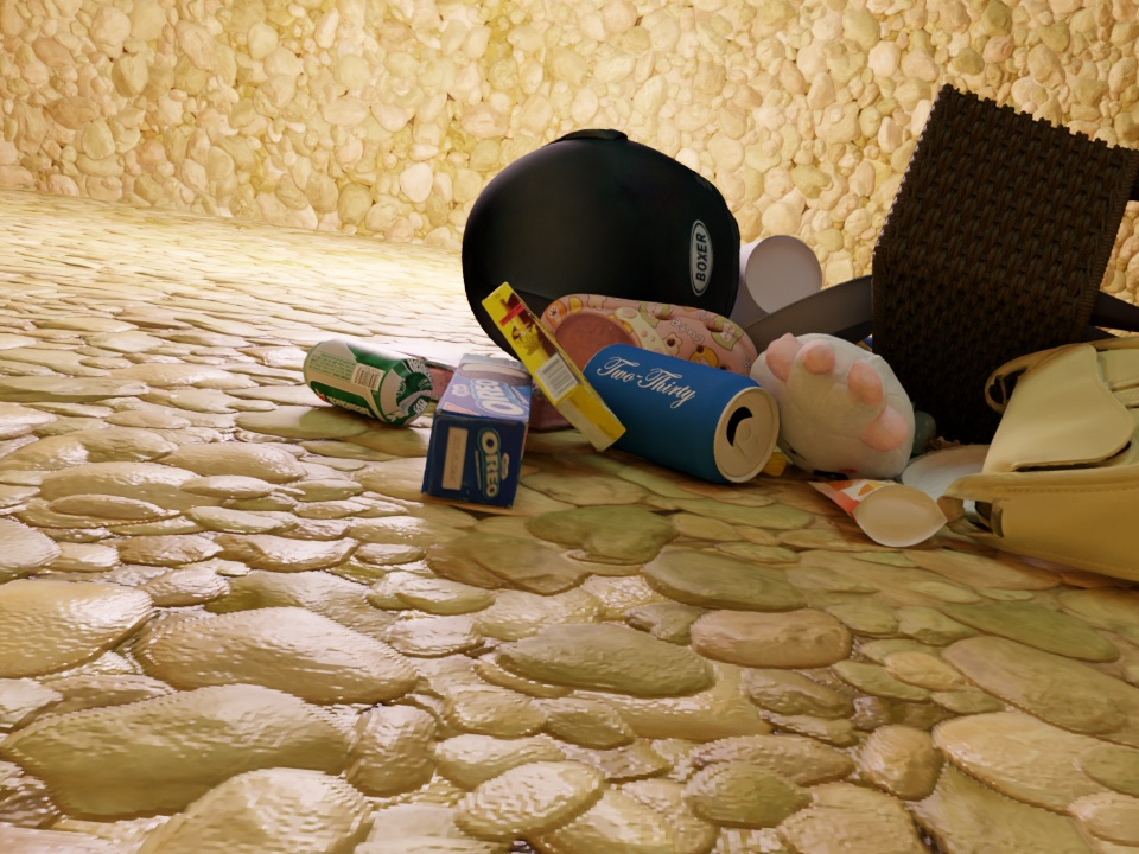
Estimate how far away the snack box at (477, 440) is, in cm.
73.7
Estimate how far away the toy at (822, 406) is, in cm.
79.1
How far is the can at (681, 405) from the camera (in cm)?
80.1
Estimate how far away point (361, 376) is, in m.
0.80
